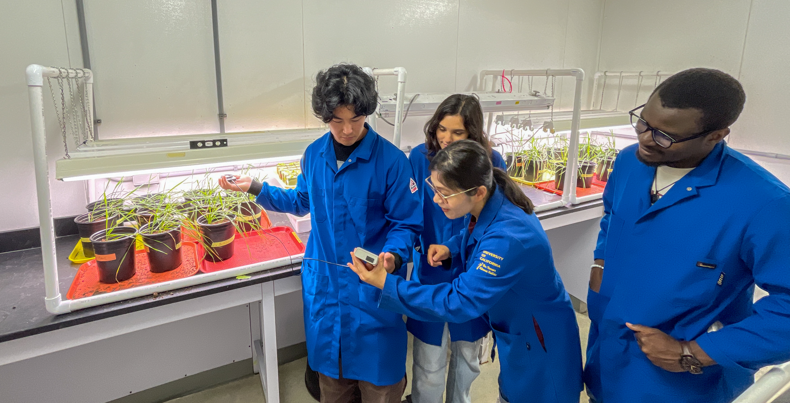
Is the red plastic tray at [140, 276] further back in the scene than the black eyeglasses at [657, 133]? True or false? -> true
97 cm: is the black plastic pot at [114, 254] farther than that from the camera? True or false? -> true
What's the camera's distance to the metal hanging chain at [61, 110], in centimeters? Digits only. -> 167.1
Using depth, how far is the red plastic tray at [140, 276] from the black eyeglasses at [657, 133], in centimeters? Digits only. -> 142.2
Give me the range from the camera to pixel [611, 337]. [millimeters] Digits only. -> 1221
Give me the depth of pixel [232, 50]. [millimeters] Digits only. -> 1942
